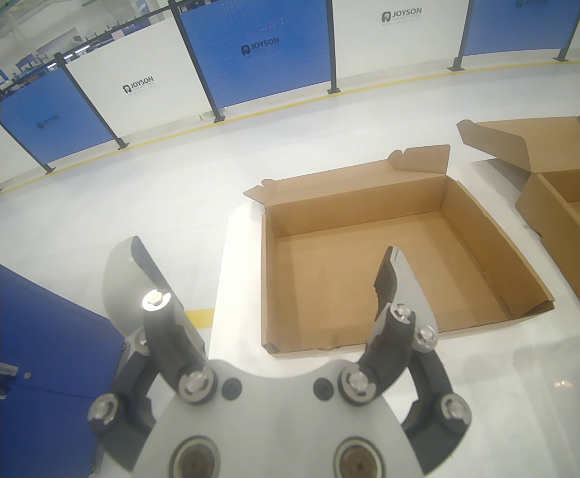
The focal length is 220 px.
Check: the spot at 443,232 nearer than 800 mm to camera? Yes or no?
yes
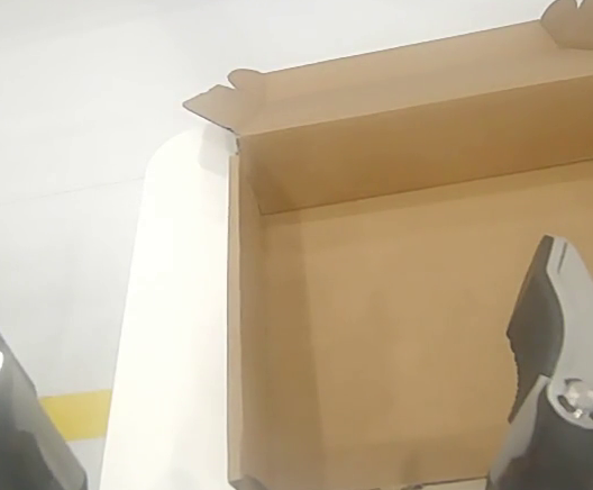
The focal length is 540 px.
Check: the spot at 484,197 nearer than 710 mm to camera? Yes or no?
yes
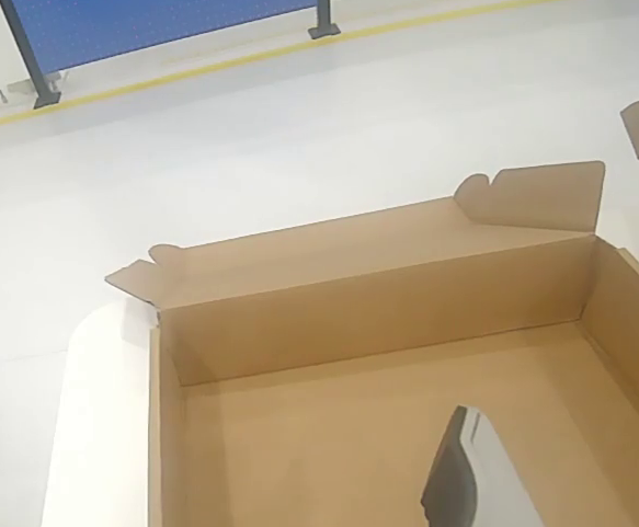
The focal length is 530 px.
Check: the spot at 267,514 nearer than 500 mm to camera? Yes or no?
yes
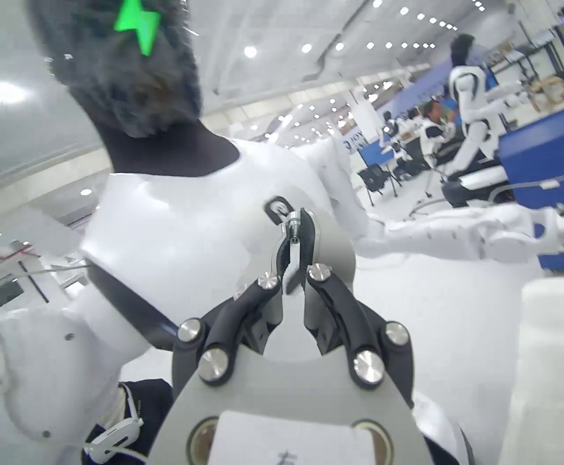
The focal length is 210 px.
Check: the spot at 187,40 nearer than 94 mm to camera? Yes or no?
no
